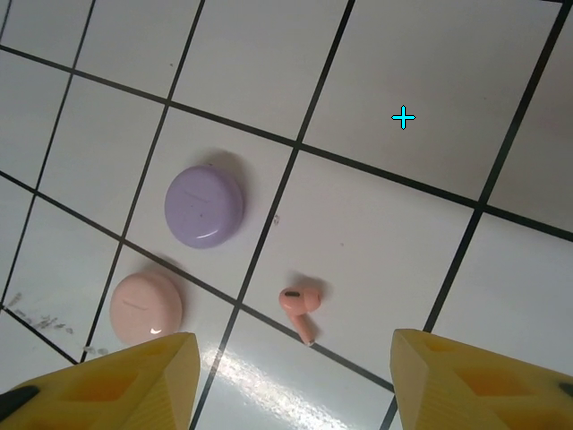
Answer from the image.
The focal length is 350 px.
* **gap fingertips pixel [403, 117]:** 13.7 centimetres
